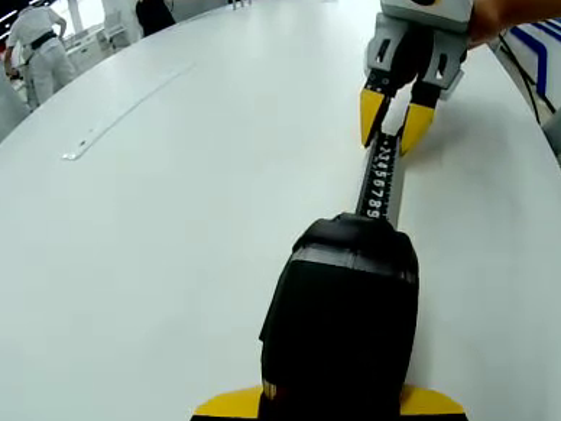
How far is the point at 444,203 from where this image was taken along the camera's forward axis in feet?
0.705

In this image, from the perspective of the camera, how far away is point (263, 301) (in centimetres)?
18.1

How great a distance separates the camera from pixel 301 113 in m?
0.333

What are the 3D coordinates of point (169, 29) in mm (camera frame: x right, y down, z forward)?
(-494, -753, 1062)

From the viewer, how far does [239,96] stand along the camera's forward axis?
39.1 cm

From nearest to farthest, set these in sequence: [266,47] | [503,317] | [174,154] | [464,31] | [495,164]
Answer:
[503,317] → [464,31] → [495,164] → [174,154] → [266,47]

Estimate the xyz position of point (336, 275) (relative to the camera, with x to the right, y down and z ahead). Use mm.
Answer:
(14, 17, 77)

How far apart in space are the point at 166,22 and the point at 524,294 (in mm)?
1582

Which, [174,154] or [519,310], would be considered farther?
[174,154]

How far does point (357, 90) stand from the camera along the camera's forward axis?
1.208 ft

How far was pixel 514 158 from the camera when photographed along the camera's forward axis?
0.812 feet

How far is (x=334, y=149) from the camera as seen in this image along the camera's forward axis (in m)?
0.276

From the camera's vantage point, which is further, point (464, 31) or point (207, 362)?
point (464, 31)

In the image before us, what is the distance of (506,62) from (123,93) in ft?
11.189

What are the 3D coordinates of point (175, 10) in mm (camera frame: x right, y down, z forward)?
(-539, -939, 1163)

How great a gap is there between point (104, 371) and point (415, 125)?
0.966 feet

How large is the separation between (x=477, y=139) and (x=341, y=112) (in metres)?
0.154

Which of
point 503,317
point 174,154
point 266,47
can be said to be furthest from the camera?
point 266,47

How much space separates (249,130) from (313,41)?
38.1cm

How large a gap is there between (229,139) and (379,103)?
15.4cm

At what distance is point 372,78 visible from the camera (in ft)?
0.792

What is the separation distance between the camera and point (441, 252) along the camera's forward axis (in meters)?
0.183

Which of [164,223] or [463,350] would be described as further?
[164,223]
